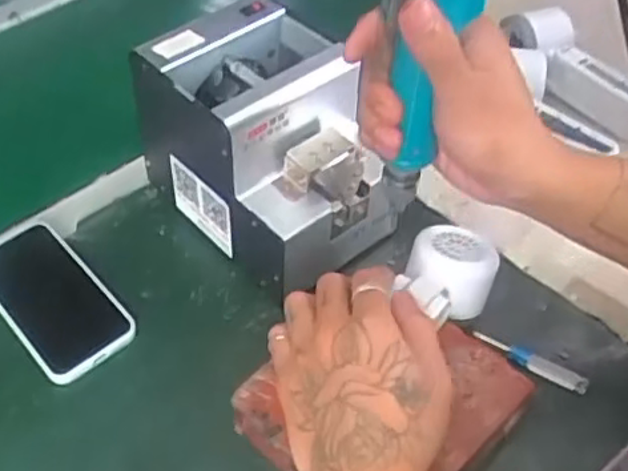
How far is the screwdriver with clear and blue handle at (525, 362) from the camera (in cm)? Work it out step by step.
Edge pixels: (472, 335), (587, 389)
Real span ≈ 8.8 cm
Span in the image = √((587 − 472)² + (389 − 335)²) = 127 px
Focal length ≈ 750 px
Distance from the camera = focal length × real span / span in the image = 750 × 8.8 / 127 = 52.0 cm
